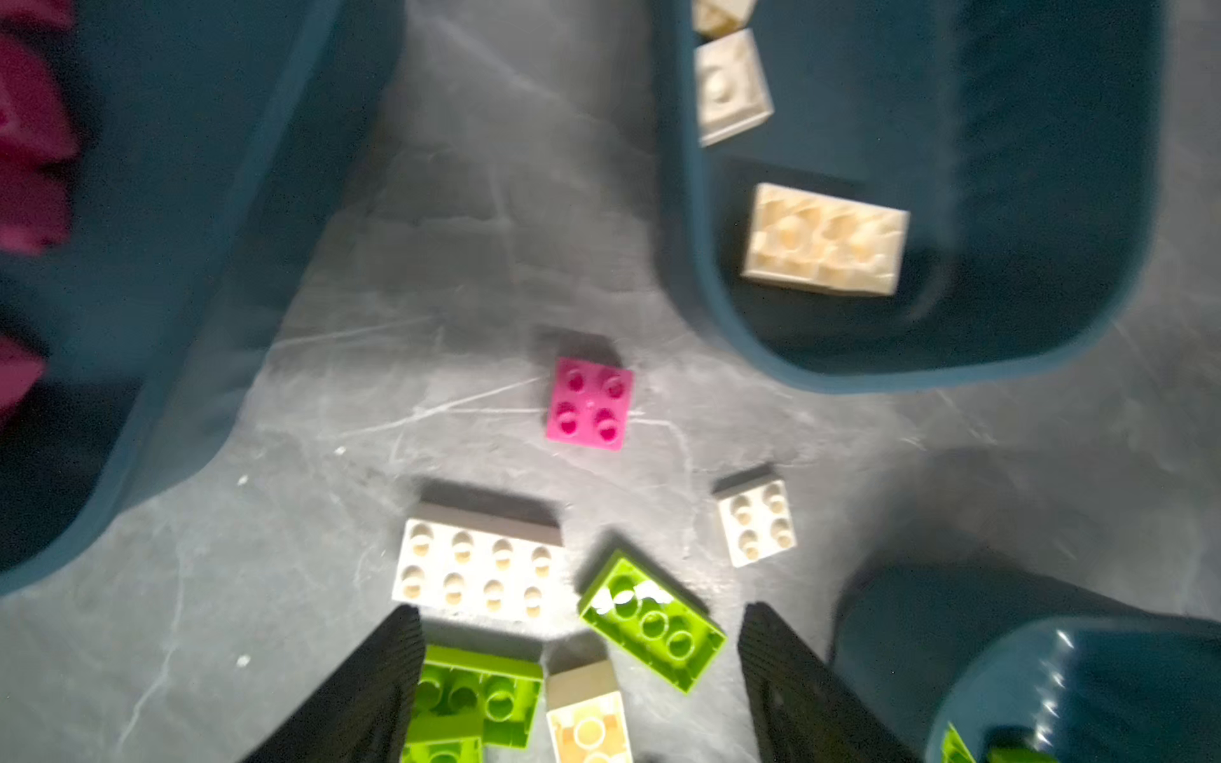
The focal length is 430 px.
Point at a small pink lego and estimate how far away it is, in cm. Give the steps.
Position in the image: (591, 398)
Endpoints: (552, 398), (628, 411)
Apparent size = √((628 - 552)² + (411 - 398)²) = 77 px
True size ≈ 3.1 cm
Depth = focal length · true size / apparent size = 430 · 3.1 / 77 = 17.3 cm
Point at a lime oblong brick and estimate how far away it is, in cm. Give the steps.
Position in the image: (629, 608)
Endpoints: (594, 580), (710, 664)
Apparent size = √((710 - 594)² + (664 - 580)²) = 143 px
True size ≈ 6.8 cm
Depth = focal length · true size / apparent size = 430 · 6.8 / 143 = 20.4 cm
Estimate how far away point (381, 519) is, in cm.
18.4
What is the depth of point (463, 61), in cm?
17.3
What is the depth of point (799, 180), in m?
0.192
